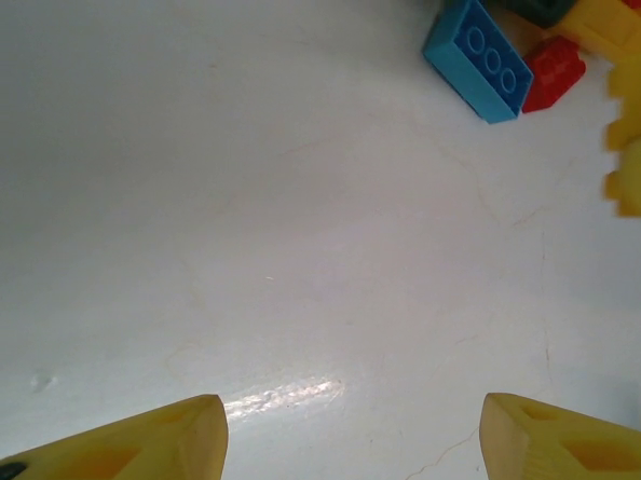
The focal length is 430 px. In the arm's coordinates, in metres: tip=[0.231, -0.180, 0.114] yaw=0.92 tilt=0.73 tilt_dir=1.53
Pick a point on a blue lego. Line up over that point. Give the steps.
Blue lego: at (477, 59)
Spot straight below the gripper: (210, 333)
Gap right in the image ≈ 0.138 m
Gap up in the image ≈ 0.132 m
Image right, in the arm's axes = (cos(yaw), sin(yaw)) = (cos(0.92), sin(0.92)) = (0.606, 0.796)
Image up, in the arm's axes = (-sin(yaw), cos(yaw)) = (-0.796, 0.606)
Move = gap right × image right + gap up × image up = 0.138 × (0.606, 0.796) + 0.132 × (-0.796, 0.606) = (-0.021, 0.190) m
Target = tip + move = (0.231, -0.180) + (-0.021, 0.190) = (0.210, 0.010) m
Distance to move = √((-0.021)² + 0.190²) = 0.191 m
Already lined up (within 0.02 m)? 0.191 ≥ 0.02, so no
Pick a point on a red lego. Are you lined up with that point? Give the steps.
Red lego: at (553, 73)
Spot straight below the gripper: (210, 333)
Gap right in the image ≈ 0.208 m
Gap up in the image ≈ 0.137 m
Image right, in the arm's axes = (cos(yaw), sin(yaw)) = (cos(0.92), sin(0.92)) = (0.606, 0.796)
Image up, in the arm's axes = (-sin(yaw), cos(yaw)) = (-0.796, 0.606)
Move = gap right × image right + gap up × image up = 0.208 × (0.606, 0.796) + 0.137 × (-0.796, 0.606) = (0.017, 0.249) m
Target = tip + move = (0.231, -0.180) + (0.017, 0.249) = (0.248, 0.069) m
Distance to move = √(0.017² + 0.249²) = 0.250 m
Lined up (within 0.02 m)? 0.250 ≥ 0.02, so no
